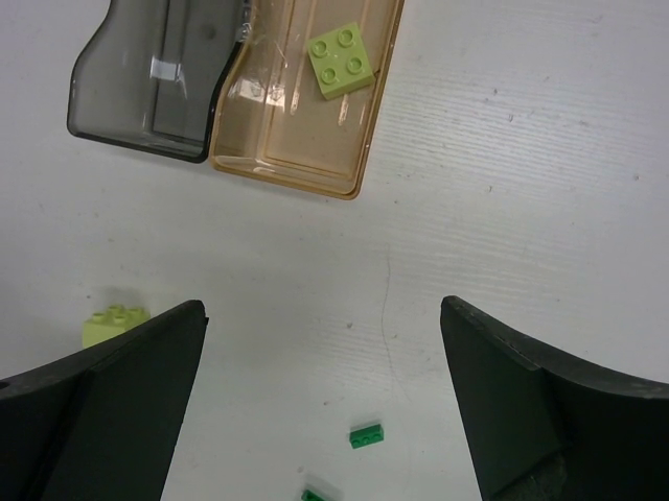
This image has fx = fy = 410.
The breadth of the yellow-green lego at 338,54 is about 3.2 cm.
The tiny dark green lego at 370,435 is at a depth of 29.5 cm.
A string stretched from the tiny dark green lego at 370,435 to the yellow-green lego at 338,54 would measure 25.3 cm.
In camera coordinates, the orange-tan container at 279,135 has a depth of 26.9 cm.
